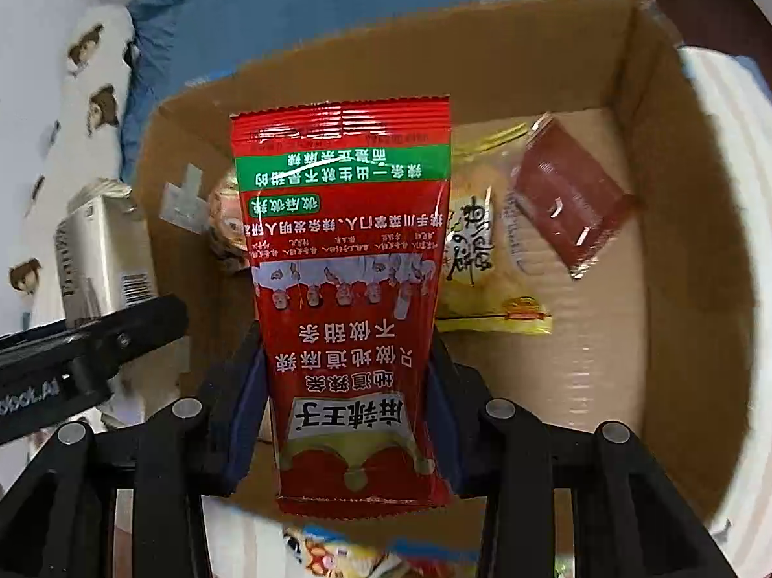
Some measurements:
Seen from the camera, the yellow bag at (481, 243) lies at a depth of 20.2 centimetres.
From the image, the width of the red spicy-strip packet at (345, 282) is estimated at 4.4 centimetres.
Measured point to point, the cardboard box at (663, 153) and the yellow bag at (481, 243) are 11.9 centimetres apart.
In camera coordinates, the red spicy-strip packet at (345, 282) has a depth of 9.1 centimetres.
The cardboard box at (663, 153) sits 16.2 centimetres from the camera.
